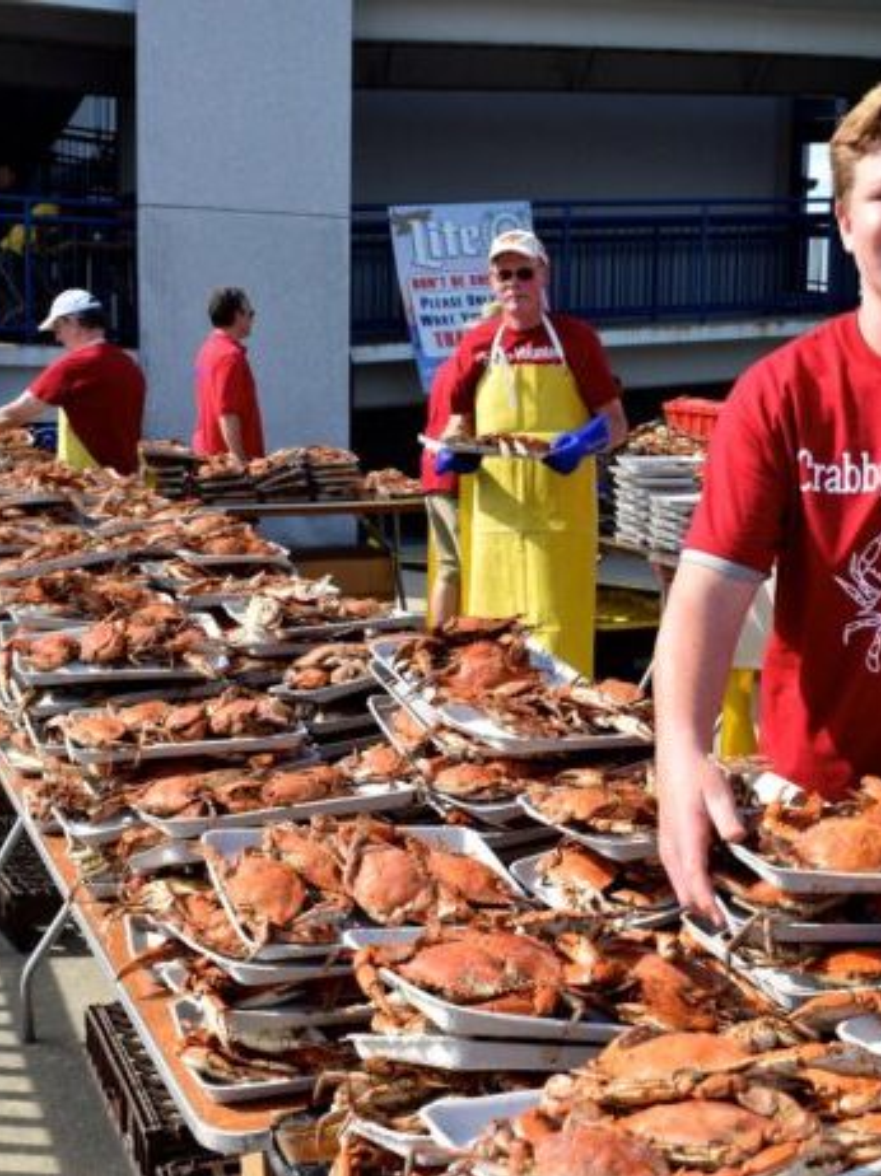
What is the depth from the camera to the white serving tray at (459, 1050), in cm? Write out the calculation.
Edge pixels: (350, 1040), (591, 1059)
Real size across the line of sight ≈ 31.6 cm
Size in the image = √((591 − 350)² + (1059 − 1040)²) = 242 px
Focal length ≈ 1670 px
Distance = focal length × real size ÷ size in the image = 1670 × 31.6 ÷ 242 = 218.1 cm
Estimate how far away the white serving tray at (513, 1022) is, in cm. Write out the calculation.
Edge pixels: (383, 977), (624, 1032)
Real size across the line of sight ≈ 32.1 cm
Size in the image = √((624 − 383)² + (1032 − 977)²) = 247 px
Distance = focal length × real size ÷ size in the image = 1670 × 32.1 ÷ 247 = 217.0 cm
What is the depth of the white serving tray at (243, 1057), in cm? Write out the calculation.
Edge pixels: (168, 1006), (337, 1051)
Real size across the line of sight ≈ 26.9 cm
Size in the image = √((337 − 168)² + (1051 − 1006)²) = 175 px
Distance = focal length × real size ÷ size in the image = 1670 × 26.9 ÷ 175 = 256.7 cm
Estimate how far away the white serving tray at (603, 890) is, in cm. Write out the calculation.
Edge pixels: (510, 863), (678, 910)
Real size across the line of sight ≈ 29.1 cm
Size in the image = √((678 − 510)² + (910 − 863)²) = 174 px
Distance = focal length × real size ÷ size in the image = 1670 × 29.1 ÷ 174 = 279.3 cm
